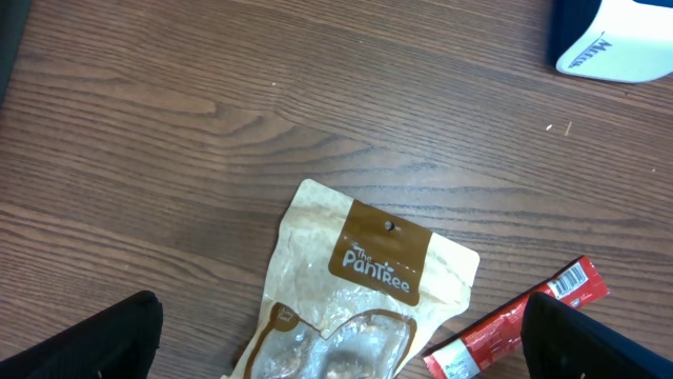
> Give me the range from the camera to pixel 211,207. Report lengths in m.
0.277 m
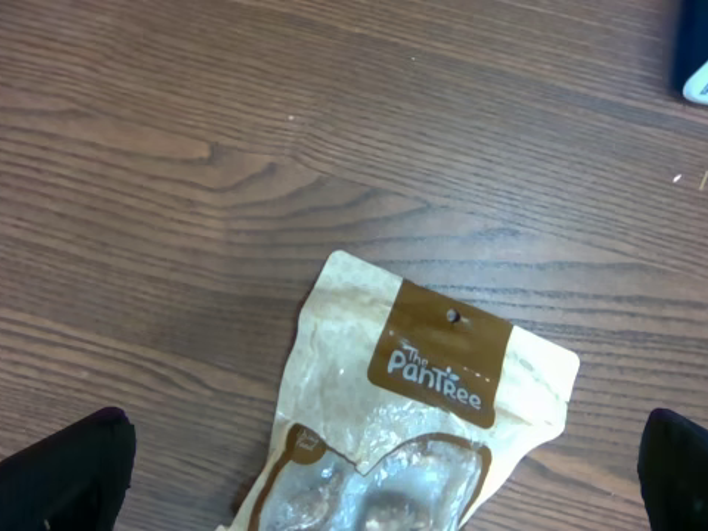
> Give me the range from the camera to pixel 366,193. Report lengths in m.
0.285 m
